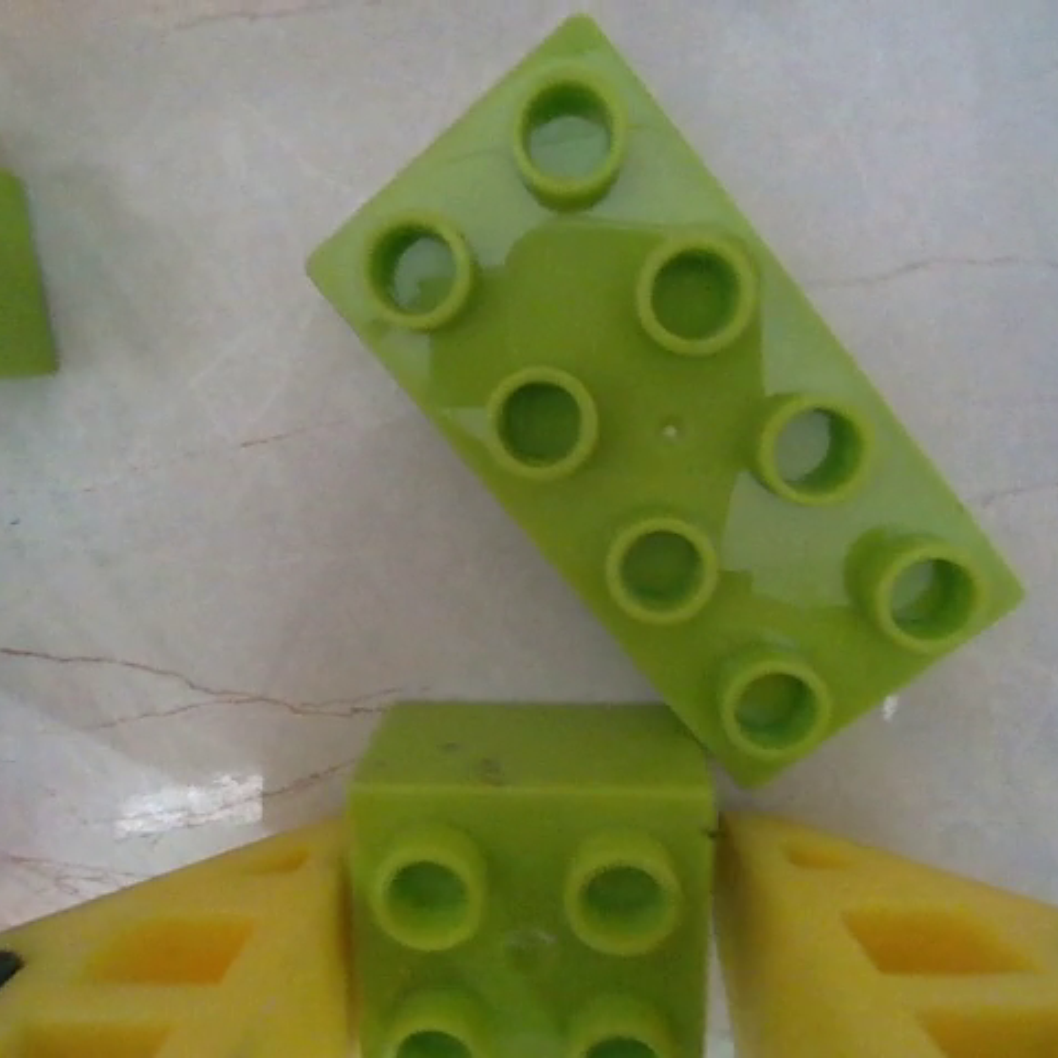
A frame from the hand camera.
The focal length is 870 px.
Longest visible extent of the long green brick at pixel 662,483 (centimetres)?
6.1 centimetres
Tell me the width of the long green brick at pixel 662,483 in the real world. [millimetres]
30 millimetres
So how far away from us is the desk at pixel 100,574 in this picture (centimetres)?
9.1 centimetres
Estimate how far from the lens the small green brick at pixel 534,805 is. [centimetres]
7.3 centimetres
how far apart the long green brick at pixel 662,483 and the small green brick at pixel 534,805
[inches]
1.2 inches
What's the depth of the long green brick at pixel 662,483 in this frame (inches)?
2.9 inches
